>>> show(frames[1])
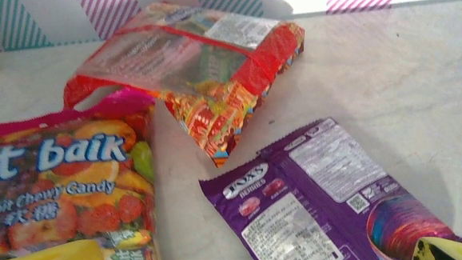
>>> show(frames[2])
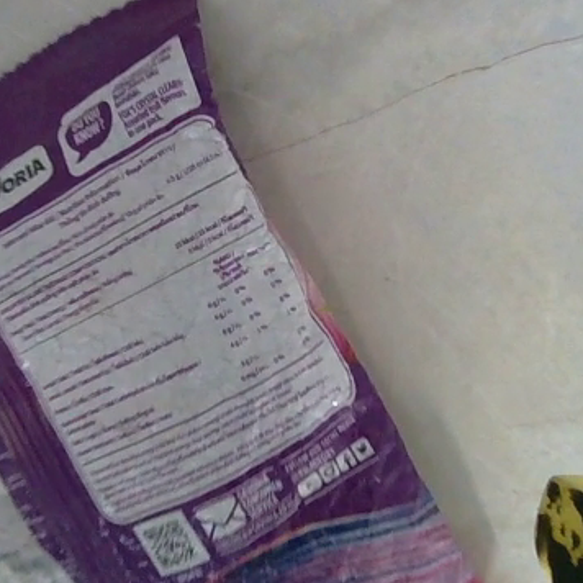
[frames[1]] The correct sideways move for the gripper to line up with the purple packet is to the right.
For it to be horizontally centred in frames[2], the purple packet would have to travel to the right.
